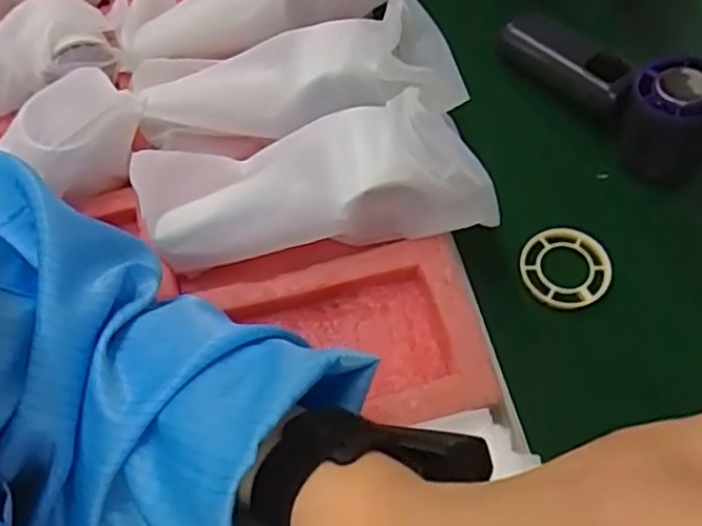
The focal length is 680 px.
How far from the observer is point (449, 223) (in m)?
0.380

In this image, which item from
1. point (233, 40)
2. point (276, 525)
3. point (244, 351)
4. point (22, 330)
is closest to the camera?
point (276, 525)

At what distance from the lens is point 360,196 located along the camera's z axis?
0.362m

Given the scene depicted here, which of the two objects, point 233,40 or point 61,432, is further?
point 233,40

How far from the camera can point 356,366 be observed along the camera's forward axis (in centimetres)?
29.8

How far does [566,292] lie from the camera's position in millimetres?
410

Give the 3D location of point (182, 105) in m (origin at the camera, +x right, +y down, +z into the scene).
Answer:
(-0.103, -0.096, 0.407)

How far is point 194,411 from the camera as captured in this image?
263mm

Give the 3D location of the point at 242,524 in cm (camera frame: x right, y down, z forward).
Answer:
(-3.9, 9.3, 23.8)

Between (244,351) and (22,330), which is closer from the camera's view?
(22,330)

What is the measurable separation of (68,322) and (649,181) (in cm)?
36.5

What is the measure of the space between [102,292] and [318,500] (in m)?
0.135

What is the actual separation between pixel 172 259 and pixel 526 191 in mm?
248

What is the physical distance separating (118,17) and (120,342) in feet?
0.836

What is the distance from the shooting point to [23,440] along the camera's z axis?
0.876 feet

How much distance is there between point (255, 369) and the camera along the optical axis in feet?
0.911

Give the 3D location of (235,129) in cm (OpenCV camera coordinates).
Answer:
(-7.1, -8.1, 40.8)

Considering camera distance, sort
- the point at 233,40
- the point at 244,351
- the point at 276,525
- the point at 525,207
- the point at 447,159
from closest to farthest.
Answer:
the point at 276,525 < the point at 244,351 < the point at 447,159 < the point at 233,40 < the point at 525,207

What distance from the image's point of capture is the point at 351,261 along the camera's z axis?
1.269 feet

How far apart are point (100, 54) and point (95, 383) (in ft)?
0.808

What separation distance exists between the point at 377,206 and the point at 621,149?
0.179m

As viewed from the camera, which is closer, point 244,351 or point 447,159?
point 244,351

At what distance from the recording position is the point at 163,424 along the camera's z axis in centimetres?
26.4
